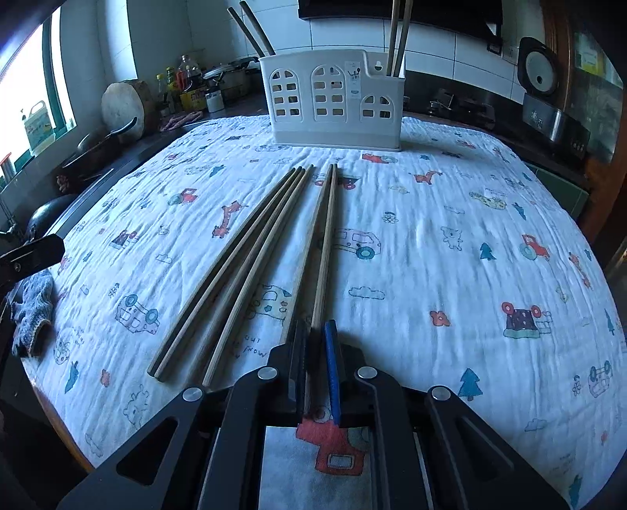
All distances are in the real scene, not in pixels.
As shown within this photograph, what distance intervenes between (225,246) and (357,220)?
10.6 centimetres

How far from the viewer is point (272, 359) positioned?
0.09 m

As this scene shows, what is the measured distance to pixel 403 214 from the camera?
19.2 cm

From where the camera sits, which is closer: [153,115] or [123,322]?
[123,322]

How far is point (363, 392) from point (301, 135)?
33.2cm

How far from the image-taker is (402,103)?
24.3 centimetres

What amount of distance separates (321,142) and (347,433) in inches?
13.04

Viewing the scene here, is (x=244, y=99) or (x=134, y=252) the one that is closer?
(x=134, y=252)

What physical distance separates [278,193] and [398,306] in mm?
151

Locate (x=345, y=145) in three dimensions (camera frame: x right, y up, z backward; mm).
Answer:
(46, 168, -302)

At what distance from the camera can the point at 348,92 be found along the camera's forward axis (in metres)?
0.24

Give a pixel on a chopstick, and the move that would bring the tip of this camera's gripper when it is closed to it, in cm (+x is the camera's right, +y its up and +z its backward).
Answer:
(326,251), offset (0.8, 4.7, -3.5)

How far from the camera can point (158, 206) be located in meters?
0.25

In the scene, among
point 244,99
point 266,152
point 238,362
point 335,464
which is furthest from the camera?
point 244,99

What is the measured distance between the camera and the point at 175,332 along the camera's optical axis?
5.17 inches

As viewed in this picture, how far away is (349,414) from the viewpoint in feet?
0.21

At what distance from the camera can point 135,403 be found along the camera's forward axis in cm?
10.0

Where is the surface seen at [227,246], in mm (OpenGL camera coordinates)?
(-65, 16, -177)
